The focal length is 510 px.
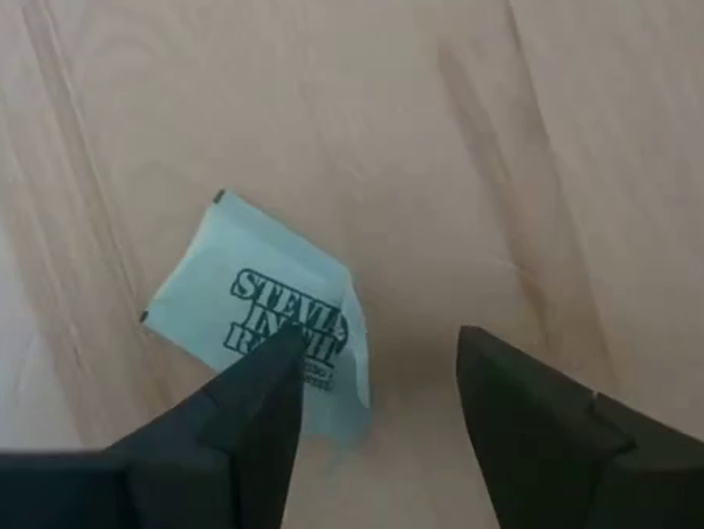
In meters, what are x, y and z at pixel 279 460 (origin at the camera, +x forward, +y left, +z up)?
(0.068, 0.010, -0.026)

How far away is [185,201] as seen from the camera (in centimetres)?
11.8

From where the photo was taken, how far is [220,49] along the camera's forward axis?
0.379 feet

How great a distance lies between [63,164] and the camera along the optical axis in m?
0.118

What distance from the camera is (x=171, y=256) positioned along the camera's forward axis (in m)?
0.119

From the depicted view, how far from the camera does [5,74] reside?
117mm

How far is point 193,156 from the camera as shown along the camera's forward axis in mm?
117

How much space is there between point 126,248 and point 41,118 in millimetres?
37

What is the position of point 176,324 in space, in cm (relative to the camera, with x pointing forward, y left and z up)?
(12.0, 4.2, -1.4)

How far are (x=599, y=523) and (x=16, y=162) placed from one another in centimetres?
13.5

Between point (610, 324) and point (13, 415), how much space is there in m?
0.145

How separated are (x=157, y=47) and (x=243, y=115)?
26mm

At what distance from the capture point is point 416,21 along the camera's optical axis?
0.375ft

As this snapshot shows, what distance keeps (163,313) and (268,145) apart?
0.153 feet

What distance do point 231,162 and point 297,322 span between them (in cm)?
4.0

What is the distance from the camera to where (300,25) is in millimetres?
115

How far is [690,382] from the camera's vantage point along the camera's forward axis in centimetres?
11.8

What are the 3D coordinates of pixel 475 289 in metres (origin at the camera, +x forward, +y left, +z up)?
(0.118, -0.028, -0.006)
